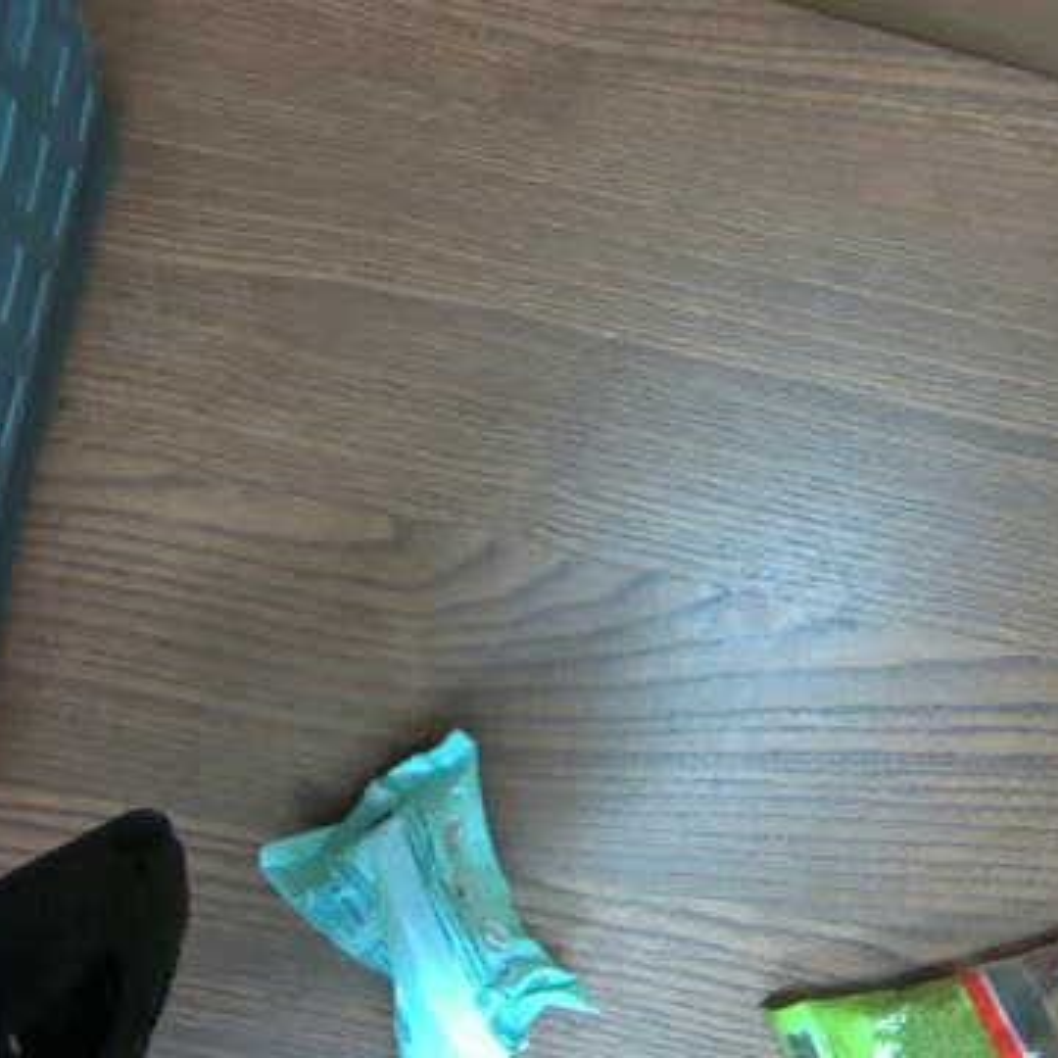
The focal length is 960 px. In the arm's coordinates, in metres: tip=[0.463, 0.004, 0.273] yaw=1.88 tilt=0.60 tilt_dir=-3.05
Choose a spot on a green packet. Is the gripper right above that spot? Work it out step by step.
Green packet: pixel (392, 880)
Where the gripper would land: (563, 709)
Error right in the picture ≈ -0.057 m
Error up in the picture ≈ -0.053 m
Picture right, in the arm's axes = (cos(yaw), sin(yaw)) = (cos(1.88), sin(1.88)) = (-0.304, 0.953)
Picture up, in the arm's axes = (-sin(yaw), cos(yaw)) = (-0.953, -0.304)
Move = error right * picture right + error up * picture up = -0.057 * (-0.304, 0.953) + (-0.053) * (-0.953, -0.304) = (0.068, -0.038) m
Goal = tip + move = (0.463, 0.004) + (0.068, -0.038) = (0.531, -0.034) m
Length of the move = sqrt(0.068^2 + (-0.038)^2) = 0.078 m
Lined up (within 0.02 m)? 0.078 >= 0.02, so no
